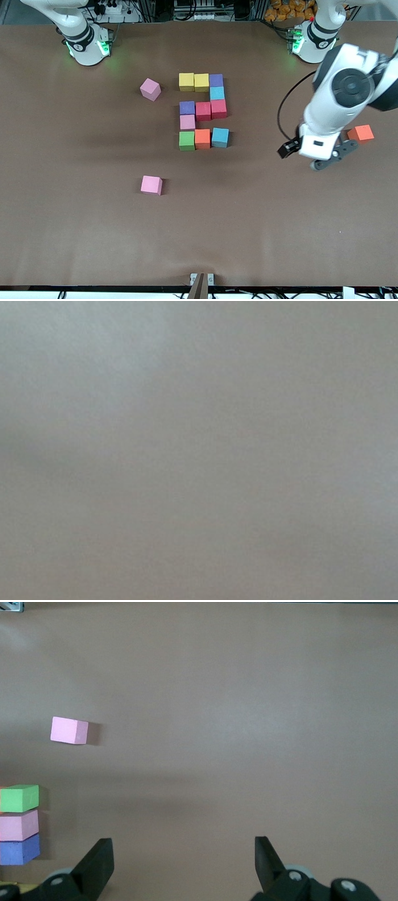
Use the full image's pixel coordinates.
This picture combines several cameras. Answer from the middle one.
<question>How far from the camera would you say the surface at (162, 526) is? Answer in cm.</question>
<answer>43.9</answer>
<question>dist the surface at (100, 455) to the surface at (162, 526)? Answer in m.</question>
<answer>0.081</answer>
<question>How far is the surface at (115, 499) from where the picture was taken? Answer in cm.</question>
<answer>44.2</answer>
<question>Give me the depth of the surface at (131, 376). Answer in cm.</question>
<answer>43.7</answer>
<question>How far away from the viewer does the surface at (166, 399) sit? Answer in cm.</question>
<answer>43.5</answer>
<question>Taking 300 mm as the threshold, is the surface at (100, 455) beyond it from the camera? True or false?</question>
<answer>true</answer>
